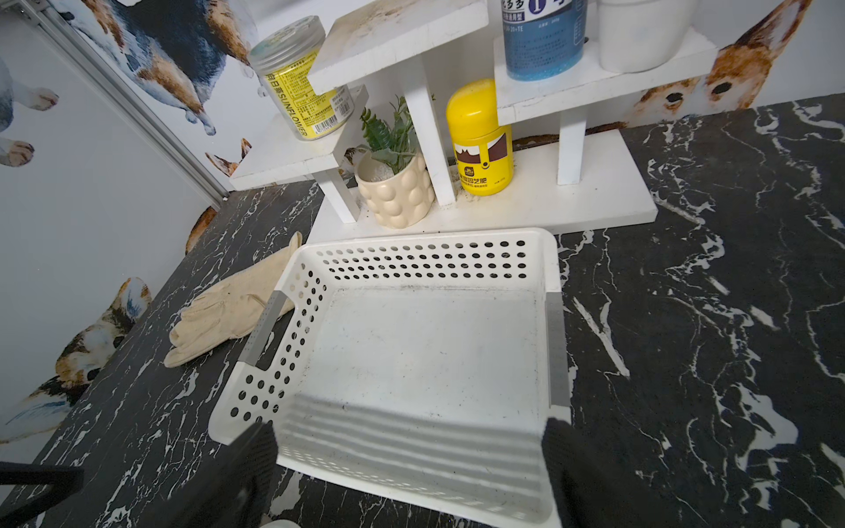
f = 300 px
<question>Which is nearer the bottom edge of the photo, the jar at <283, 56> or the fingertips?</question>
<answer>the fingertips</answer>
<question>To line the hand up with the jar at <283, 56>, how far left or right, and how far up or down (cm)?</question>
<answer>13 cm to the left and 13 cm up</answer>
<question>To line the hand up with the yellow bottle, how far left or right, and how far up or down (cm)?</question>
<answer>8 cm to the right and 6 cm up</answer>
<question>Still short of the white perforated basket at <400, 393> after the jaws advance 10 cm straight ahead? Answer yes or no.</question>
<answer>yes</answer>
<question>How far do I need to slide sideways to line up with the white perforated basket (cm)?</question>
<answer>1 cm to the left</answer>
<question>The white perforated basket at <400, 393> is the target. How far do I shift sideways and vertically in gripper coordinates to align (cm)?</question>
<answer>1 cm to the left and 16 cm down</answer>
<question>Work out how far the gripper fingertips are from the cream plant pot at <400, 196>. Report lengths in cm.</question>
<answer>approximately 32 cm</answer>
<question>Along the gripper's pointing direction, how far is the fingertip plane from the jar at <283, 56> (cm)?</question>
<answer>approximately 29 cm</answer>
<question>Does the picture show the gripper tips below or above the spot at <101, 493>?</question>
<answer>above</answer>
